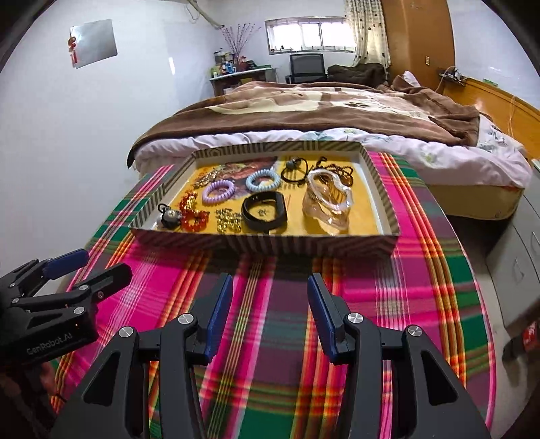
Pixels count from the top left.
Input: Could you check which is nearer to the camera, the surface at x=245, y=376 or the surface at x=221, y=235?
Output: the surface at x=245, y=376
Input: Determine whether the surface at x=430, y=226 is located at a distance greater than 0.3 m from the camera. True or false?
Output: false
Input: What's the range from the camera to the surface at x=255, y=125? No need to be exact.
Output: 0.68 m
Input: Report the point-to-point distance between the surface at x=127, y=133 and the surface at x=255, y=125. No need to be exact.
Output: 1.20 m
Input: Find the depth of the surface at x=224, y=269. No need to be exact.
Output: 0.21 m
